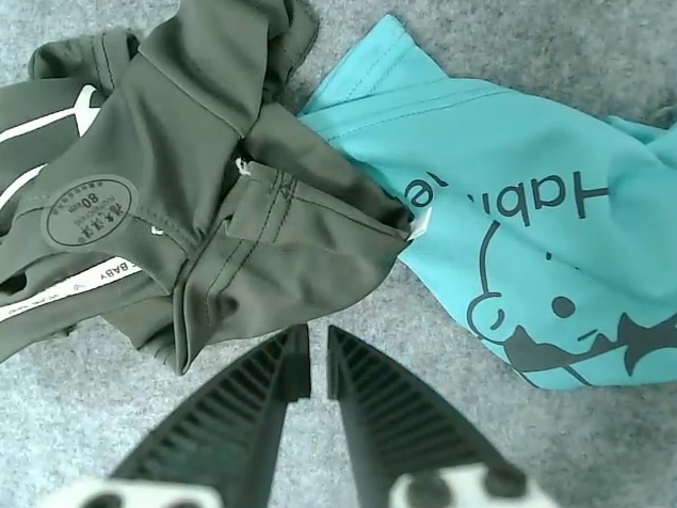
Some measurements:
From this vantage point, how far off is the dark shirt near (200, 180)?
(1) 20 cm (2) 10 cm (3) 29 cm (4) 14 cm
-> (1)
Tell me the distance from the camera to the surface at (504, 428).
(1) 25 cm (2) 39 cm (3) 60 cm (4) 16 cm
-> (1)
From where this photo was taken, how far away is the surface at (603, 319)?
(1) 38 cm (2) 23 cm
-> (2)
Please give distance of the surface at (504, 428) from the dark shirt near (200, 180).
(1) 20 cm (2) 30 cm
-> (1)
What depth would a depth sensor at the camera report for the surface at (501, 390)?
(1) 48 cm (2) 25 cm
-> (2)
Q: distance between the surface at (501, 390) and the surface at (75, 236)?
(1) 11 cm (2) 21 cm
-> (2)
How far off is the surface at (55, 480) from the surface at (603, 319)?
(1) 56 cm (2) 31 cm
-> (2)
